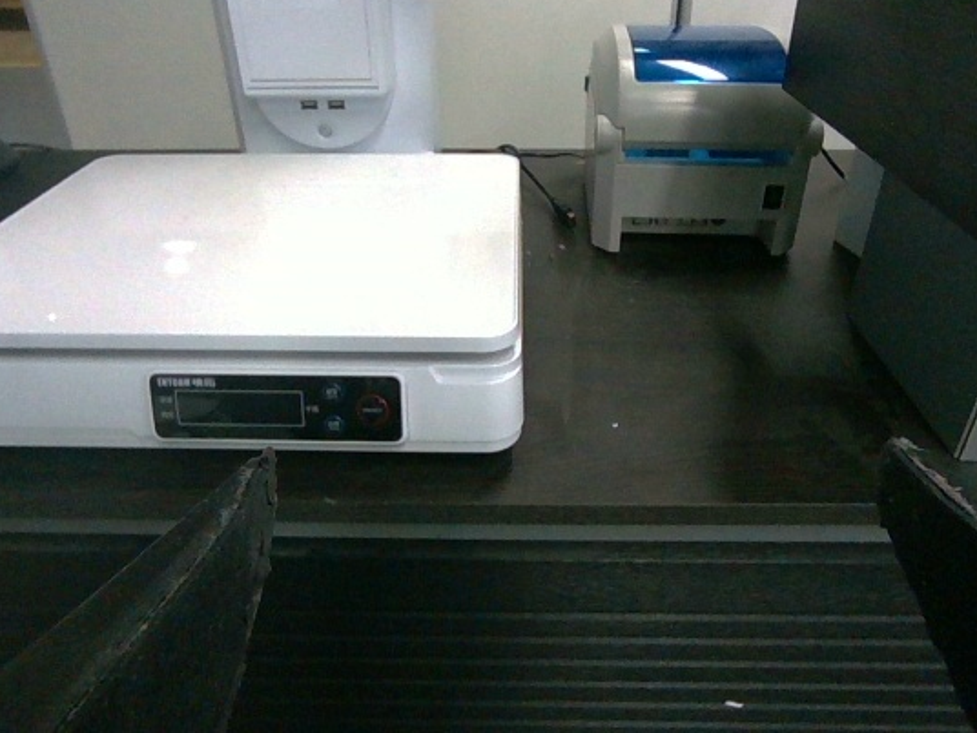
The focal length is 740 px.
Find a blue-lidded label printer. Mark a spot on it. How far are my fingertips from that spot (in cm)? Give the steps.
Where the fingertips would meet: pixel (566, 476), depth ≈ 10.1 cm
Blue-lidded label printer: pixel (702, 148), depth ≈ 59.5 cm
Ahead = object depth - fingertip depth = 59.5 - 10.1 = 49.4 cm
Right of the fingertips ≈ 15.4 cm
Down from the fingertips ≈ -15.4 cm
Distance = √(ahead² + right² + down²) = √(49.4² + 15.4² + (-15.4)²) = 54.0 cm
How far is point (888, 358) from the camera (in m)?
0.49
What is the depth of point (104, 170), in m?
0.58
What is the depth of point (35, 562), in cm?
39.7
